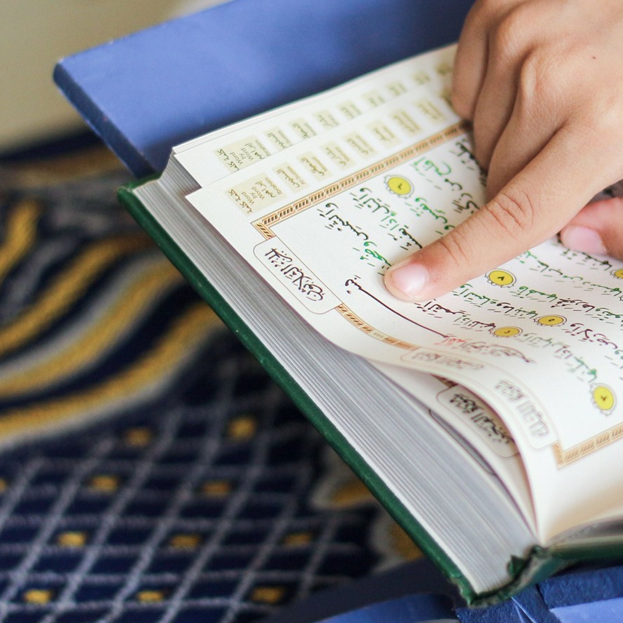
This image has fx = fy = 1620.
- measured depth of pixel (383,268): 18.3 inches
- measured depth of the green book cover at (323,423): 17.7 inches
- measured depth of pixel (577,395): 16.7 inches
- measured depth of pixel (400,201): 19.2 inches
